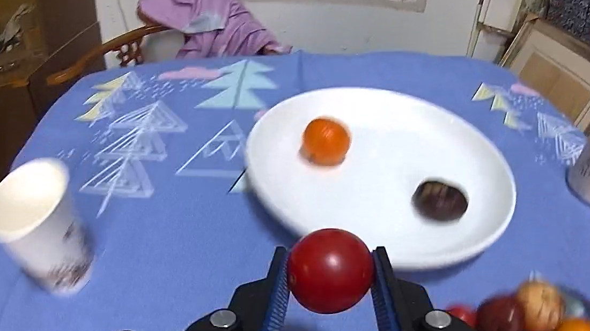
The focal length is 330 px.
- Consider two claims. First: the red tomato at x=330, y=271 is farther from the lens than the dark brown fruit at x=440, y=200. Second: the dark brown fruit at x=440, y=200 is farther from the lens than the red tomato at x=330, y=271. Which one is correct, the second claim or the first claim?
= the second claim
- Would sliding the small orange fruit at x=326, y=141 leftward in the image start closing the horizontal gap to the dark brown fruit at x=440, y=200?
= no
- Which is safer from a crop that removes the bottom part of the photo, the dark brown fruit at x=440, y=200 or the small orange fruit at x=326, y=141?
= the small orange fruit
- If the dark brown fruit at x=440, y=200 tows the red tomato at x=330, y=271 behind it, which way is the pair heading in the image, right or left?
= right
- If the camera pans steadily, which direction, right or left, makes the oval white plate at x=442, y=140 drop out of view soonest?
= left
